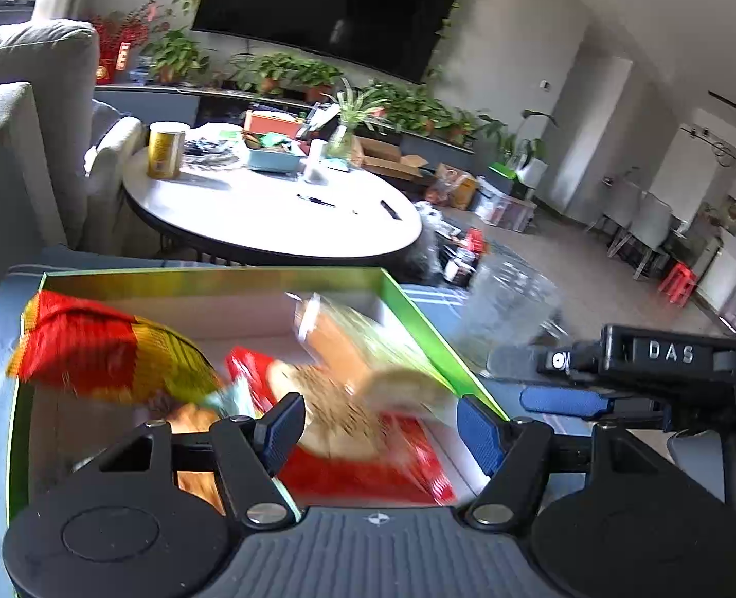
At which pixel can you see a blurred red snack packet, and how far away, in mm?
(374, 466), 190 mm

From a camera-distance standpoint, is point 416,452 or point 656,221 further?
point 656,221

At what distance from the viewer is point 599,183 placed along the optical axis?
3.745m

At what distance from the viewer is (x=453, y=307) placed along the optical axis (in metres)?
0.445

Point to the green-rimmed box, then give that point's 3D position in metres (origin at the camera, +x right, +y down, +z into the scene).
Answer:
[214, 276], at (-0.105, -0.016, 0.250)

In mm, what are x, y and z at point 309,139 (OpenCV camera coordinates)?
(-183, -500, 1123)

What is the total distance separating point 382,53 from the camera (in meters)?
2.157

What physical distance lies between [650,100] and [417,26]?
3284 mm

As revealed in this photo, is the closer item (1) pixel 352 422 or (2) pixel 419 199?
(1) pixel 352 422

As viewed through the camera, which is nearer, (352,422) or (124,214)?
(352,422)

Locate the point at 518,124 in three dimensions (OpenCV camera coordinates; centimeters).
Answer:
(128.9, -152.3, 290.5)

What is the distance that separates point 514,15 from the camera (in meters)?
2.240

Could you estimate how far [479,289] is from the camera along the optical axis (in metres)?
0.335

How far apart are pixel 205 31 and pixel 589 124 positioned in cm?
375.8

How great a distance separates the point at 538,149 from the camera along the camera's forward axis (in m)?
2.912

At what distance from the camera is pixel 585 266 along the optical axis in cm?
287.6

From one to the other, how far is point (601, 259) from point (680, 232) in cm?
142.7

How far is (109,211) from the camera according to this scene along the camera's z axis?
1.909 ft

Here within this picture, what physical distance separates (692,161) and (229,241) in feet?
18.482

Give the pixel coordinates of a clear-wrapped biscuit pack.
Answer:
(348, 338)
